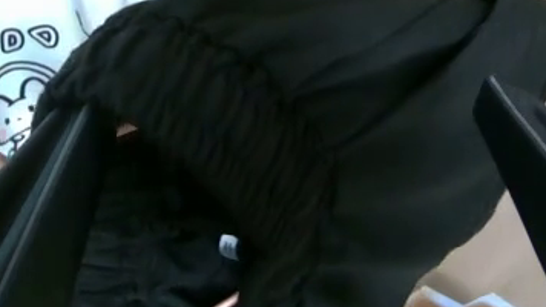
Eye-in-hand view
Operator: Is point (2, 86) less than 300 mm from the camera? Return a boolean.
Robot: False
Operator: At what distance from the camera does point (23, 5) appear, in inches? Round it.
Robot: 22 in.
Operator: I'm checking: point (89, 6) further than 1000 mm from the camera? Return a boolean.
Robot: False
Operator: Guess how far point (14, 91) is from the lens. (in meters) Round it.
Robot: 0.63 m.
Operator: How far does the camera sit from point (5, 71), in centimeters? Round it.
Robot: 60 cm.
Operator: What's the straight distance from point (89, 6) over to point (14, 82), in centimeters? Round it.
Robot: 14 cm.
